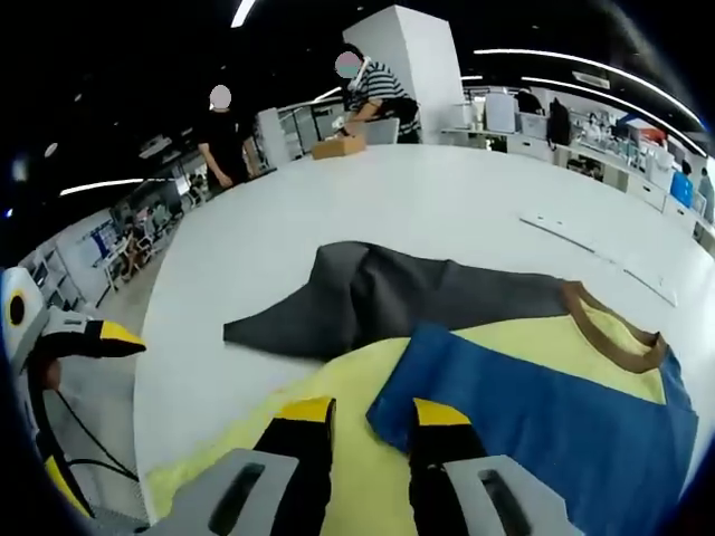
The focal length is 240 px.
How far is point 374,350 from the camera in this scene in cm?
16.8

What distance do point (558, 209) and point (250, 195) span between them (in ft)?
3.11

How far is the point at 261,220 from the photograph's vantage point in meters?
0.49

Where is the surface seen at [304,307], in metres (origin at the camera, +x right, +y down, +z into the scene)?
(-0.058, 0.017, 0.214)

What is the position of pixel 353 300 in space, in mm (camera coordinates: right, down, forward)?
(-11, 10, 195)

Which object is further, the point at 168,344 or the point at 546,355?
the point at 168,344

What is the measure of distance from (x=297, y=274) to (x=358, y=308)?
123 mm

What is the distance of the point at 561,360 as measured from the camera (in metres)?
0.13

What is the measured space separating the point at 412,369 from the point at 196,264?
1.547 ft

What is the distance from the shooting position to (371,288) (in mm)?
200

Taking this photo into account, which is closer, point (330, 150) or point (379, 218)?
point (379, 218)

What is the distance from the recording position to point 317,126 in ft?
15.28

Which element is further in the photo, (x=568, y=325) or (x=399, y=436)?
(x=568, y=325)

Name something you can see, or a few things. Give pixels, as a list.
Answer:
- brown collar (609, 329)

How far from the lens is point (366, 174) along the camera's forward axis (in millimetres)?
606

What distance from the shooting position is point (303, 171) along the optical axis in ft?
2.97

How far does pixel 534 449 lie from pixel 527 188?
495 mm

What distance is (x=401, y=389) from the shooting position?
14.1cm
